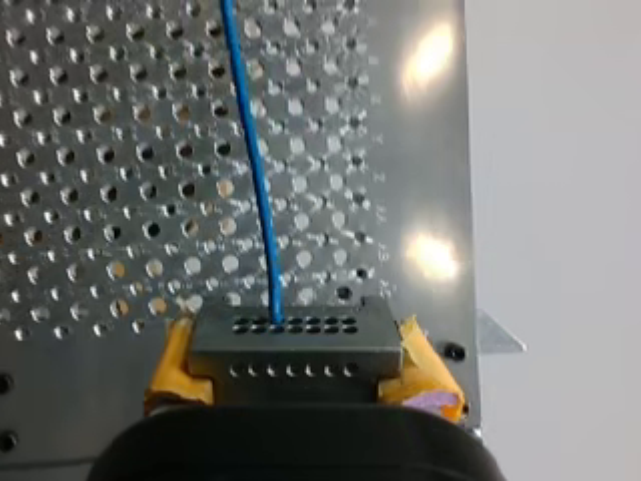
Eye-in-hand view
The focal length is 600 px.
Euclidean distance the dark connector at (297, 339) to the point at (441, 215) ... 0.228 m
Euclidean the point at (357, 127)–the point at (545, 373) ... 0.185 m
relative depth the point at (357, 127) wrt the dark connector at (297, 339) ... 0.207 m
the point at (199, 111) distance to camera ... 0.313 m
